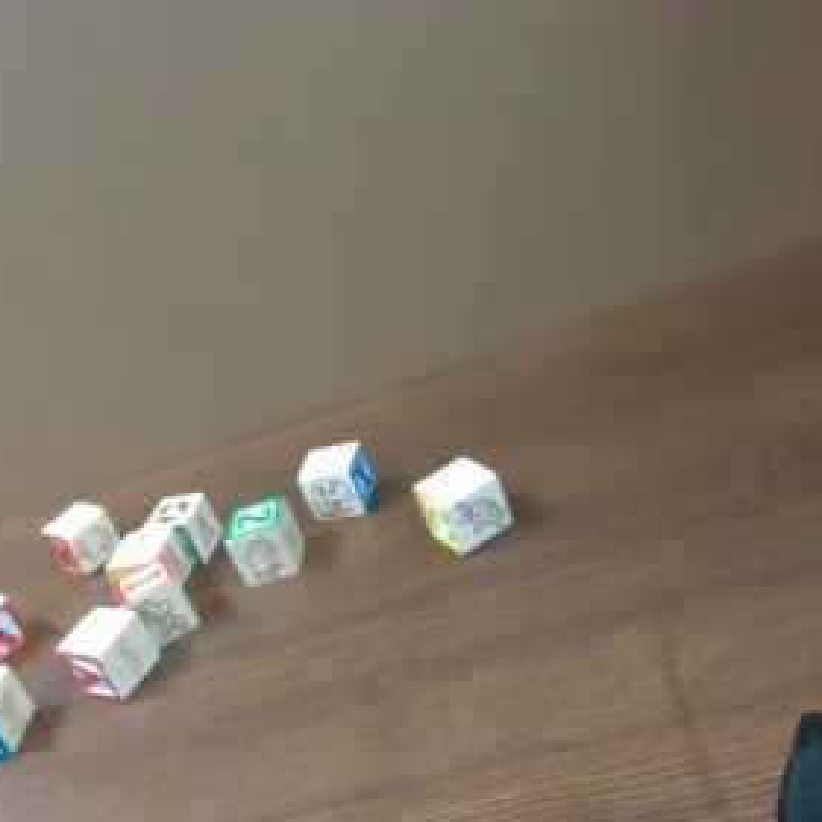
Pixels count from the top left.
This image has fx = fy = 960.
> So how far away from us is the small whitish wooden letter cube at (459, 494) in this picture in cm?
It's roughly 44.4 centimeters from the lens.
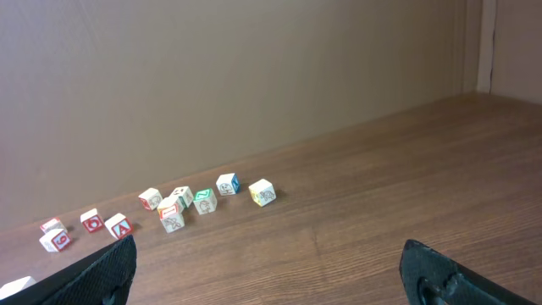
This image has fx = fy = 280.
> So how far away from us is the small whitish wooden letter cube at (262, 191) in this picture in cm?
It's roughly 44.9 centimeters from the lens.
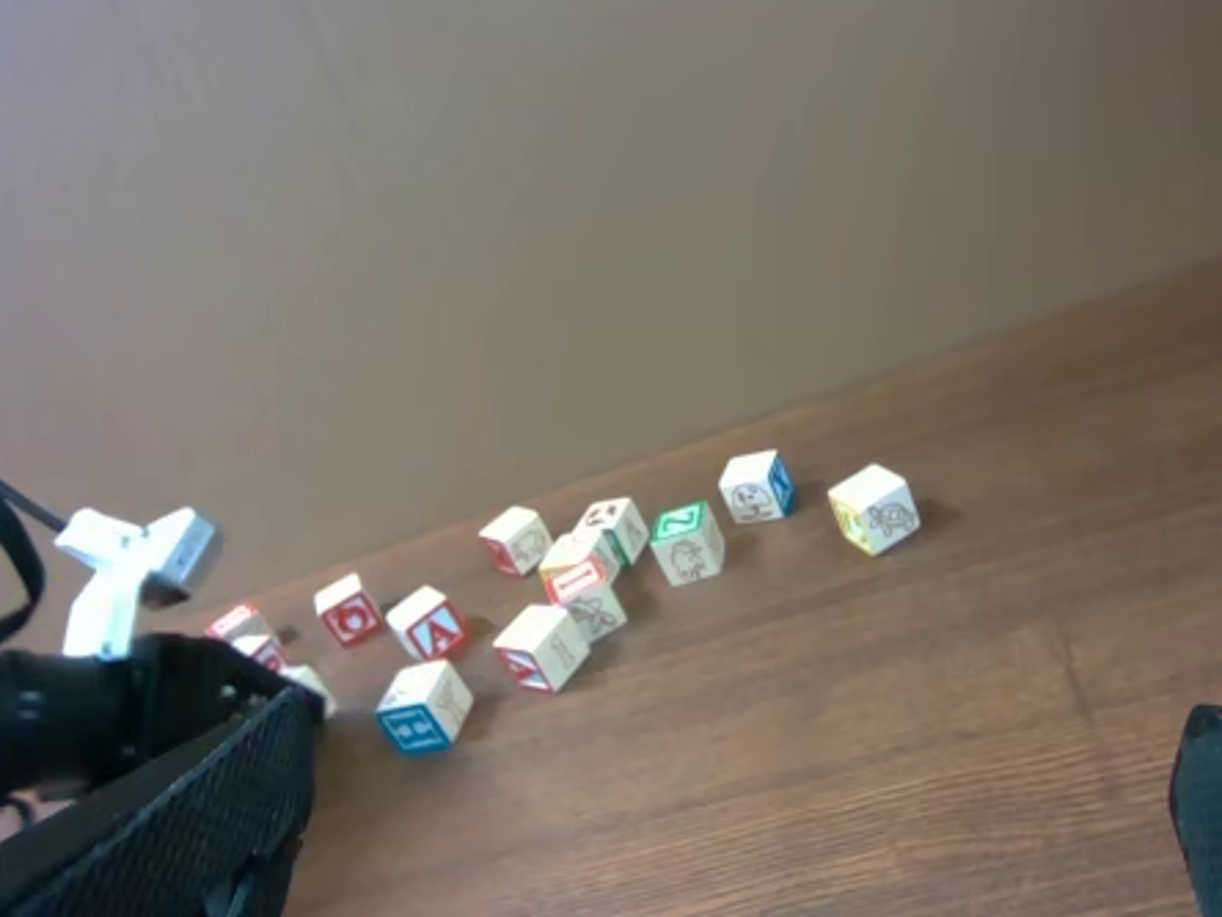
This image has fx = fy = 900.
> So how far away from us is the small whitish wooden letter cube at (871, 499) in this picture in cm?
It's roughly 44.4 centimeters from the lens.
